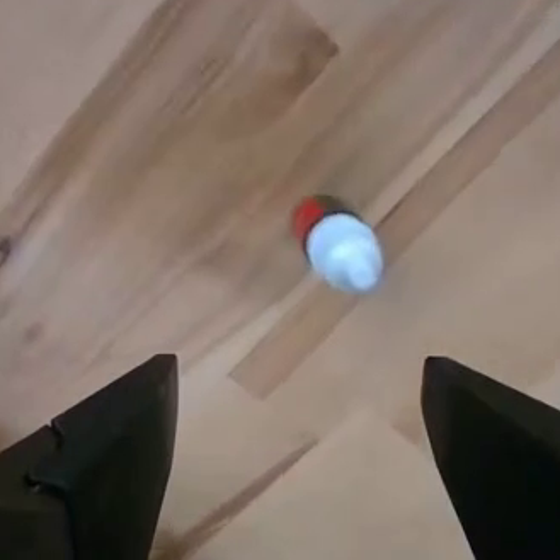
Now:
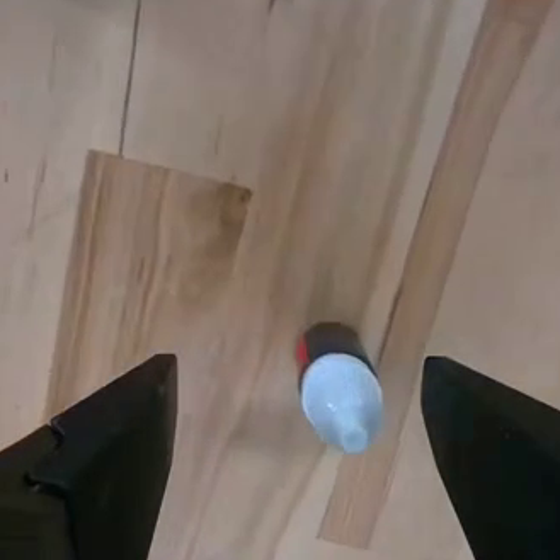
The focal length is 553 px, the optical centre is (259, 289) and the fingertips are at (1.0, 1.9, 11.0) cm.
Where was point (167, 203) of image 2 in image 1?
[260, 23]
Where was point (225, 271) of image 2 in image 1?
[279, 108]
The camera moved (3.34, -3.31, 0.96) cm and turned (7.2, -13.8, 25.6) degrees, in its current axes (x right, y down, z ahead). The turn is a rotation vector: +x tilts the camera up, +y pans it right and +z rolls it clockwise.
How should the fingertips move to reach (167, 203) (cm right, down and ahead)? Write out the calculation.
Match in image 1: (260, 23)
Lens distortion: small
With the camera's turn undone = (260, 23) rotated by (-7.2, 13.8, -25.6) degrees = (291, 97)
Shift in x = 291 - 167 = 124 px
Pixels from centre = 291 - 259 = 32 px
Depth = (focal length × move right - pixels from centre × move ahead) / shift = (553 × 3.34 - 32 × 0.96) / 124 = (1847.02 - 30.72) / 124 = 1816.3 / 124 = 14.6 cm
Right of the camera = (x - centre x) × depth / focal length = (167 - 259) × 14.6 / 553 = -2.4 cm
Down from the camera = (y - centre y) × depth / focal length = (203 - 289) × 14.6 / 553 = -2.3 cm
From the fingertips = (right, down, depth) - fingertips = (-2.4, -2.3, 14.6) - (1.0, 1.9, 11.0) = (-3.4, -4.2, 3.6) cm
Between the fingers? no
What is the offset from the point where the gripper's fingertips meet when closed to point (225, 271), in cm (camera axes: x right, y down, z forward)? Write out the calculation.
Match in image 1: (279, 108)
Lens distortion: small
With the camera's turn undone = (279, 108) rotated by (-7.2, 13.8, -25.6) degrees = (343, 157)
Shift in x = 343 - 225 = 118 px
Pixels from centre = 343 - 259 = 84 px
Depth = (focal length × move right - pixels from centre × move ahead) / shift = (553 × 3.34 - 84 × 0.96) / 118 = (1847.02 - 80.64) / 118 = 1766.38 / 118 = 15.0 cm
Right of the camera = (x - centre x) × depth / focal length = (225 - 259) × 15.0 / 553 = -0.9 cm
Down from the camera = (y - centre y) × depth / focal length = (271 - 289) × 15.0 / 553 = -0.5 cm
From the fingertips = (right, down, depth) - fingertips = (-0.9, -0.5, 15.0) - (1.0, 1.9, 11.0) = (-1.9, -2.4, 4.0) cm
Between the fingers? no
